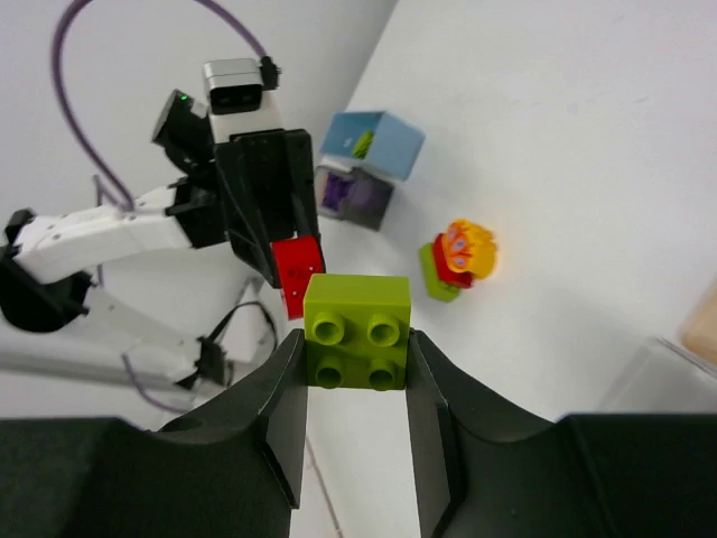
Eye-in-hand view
(1) The point at (363, 356) closer than 6 centimeters to the lens? Yes or no?
Solution: no
(2) Estimate the distance from the camera to the point at (421, 398). A rough figure will do.
Solution: Depth: 10 centimeters.
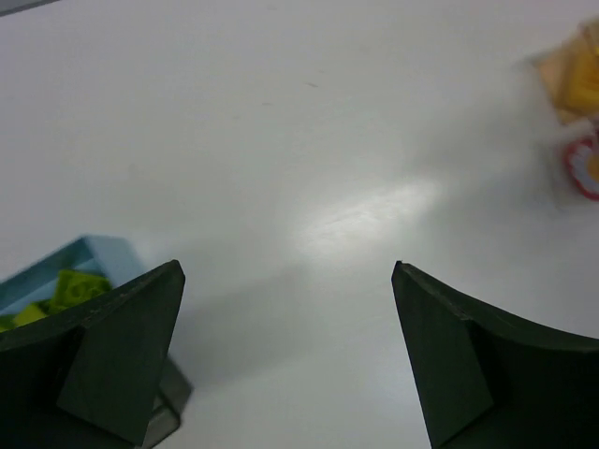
(3) The point at (505, 244) closer than 19 centimeters to the lens? Yes or no?
Solution: no
(4) Estimate the distance from the camera to the point at (133, 379). A rough figure will do.
Solution: Depth: 11 centimeters.
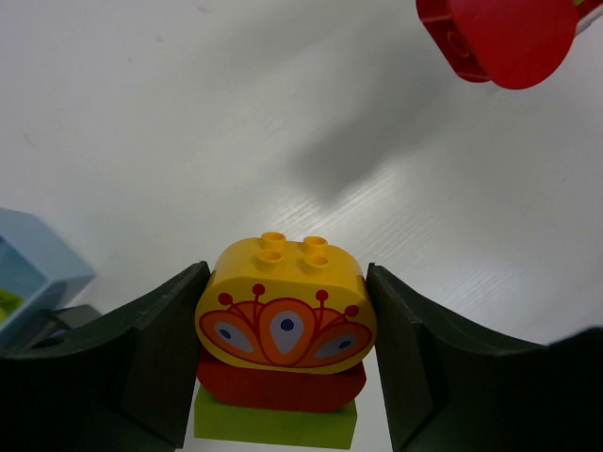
(5) The point at (269, 176) closer than 20 centimeters to the lens? Yes or no?
Solution: no
(6) Estimate the distance from the camera to the point at (266, 362). A rough figure will do.
Solution: Depth: 13 centimeters.
